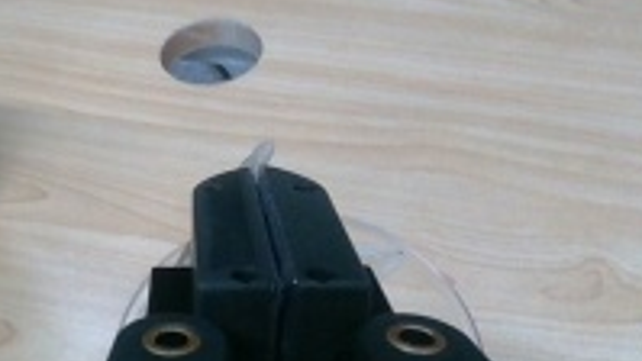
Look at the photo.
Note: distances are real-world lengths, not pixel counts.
What is the distance between point <366, 153> and point <33, 11>, measured point to point? Tell me briefly. The distance from point <366, 153> to point <33, 11> is 8.0 in.
From where this photo was taken, how far away is point <366, 153>? Tell me briefly. The camera sees point <366, 153> at a depth of 11.7 in.
Looking at this photo, what's the depth of point <256, 72>? Tell me briefly. The z-distance from the camera to point <256, 72> is 13.0 in.
Please estimate how far point <256, 72> lies from point <288, 30>. Answer in a sentence. The actual distance between point <256, 72> and point <288, 30> is close to 1.3 in.
Tell me which of point <33, 11> and point <562, 240> is more distant from the lens. Answer in a sentence. Comparing point <562, 240> and point <33, 11>, the more distant object is point <33, 11>.
